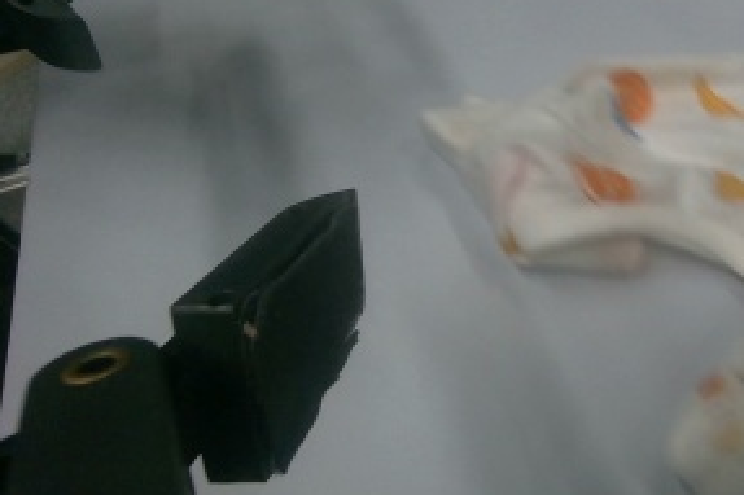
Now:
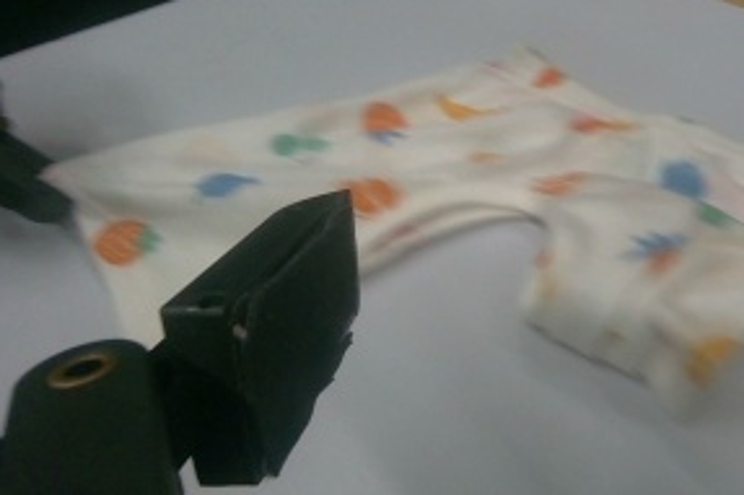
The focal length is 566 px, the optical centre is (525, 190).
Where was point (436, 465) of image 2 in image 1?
out of view
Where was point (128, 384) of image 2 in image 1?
on the gripper
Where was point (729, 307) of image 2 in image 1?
out of view
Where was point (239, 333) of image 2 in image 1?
on the gripper
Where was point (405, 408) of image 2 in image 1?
out of view
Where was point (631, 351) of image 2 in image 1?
out of view
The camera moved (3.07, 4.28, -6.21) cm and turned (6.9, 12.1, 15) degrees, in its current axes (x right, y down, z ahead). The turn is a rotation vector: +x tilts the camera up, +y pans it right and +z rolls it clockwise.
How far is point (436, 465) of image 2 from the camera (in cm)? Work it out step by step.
Same point in image 1: out of view, so can't triangulate
Estimated depth ≈ 19.9 cm
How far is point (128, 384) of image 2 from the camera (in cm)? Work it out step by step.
Same point in image 1: it moves with the camera, so can't triangulate
Estimated depth ≈ 5.7 cm
